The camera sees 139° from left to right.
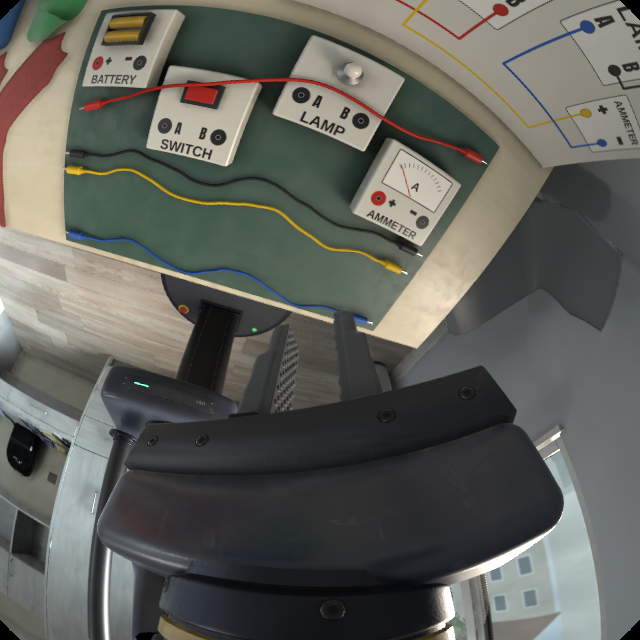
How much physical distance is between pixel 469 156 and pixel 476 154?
0.011 meters

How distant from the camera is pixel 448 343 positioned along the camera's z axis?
55.57 inches

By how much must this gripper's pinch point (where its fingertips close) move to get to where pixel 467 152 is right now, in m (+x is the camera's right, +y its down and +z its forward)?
(0.183, -0.213, 0.087)

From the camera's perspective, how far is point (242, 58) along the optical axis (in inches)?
6.80

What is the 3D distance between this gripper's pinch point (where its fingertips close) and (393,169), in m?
0.214

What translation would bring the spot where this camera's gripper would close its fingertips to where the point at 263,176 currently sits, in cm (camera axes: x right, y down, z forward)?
(-6.3, -17.5, 11.6)

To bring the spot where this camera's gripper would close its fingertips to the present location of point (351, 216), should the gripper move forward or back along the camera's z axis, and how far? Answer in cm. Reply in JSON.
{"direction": "forward", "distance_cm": 15.8}

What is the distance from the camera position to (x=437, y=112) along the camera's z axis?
0.221 meters

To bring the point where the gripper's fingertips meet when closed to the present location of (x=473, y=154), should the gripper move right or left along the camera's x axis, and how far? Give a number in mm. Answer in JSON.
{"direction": "right", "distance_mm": 193}

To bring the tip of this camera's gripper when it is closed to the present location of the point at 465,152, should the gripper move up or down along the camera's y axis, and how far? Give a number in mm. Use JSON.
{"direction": "up", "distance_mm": 213}

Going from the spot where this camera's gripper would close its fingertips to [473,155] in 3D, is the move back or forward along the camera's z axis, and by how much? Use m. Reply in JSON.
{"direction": "forward", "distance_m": 0.089}

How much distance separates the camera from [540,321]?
2.889 feet

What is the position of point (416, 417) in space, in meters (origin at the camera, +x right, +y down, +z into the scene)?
(0.022, 0.022, 0.055)

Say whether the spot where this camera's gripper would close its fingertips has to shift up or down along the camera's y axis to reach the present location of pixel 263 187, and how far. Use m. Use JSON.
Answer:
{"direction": "up", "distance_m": 0.164}

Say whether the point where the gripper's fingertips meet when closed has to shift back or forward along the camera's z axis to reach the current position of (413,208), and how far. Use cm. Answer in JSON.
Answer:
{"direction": "forward", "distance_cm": 12.7}

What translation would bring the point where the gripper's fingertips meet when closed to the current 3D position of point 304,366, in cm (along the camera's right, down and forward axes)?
(-10.0, 30.0, 157.1)

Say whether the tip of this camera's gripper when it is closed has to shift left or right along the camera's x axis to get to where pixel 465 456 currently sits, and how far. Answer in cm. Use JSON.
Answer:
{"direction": "right", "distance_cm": 3.1}

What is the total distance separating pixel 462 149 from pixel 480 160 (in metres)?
0.030

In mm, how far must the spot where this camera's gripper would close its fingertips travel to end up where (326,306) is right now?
251
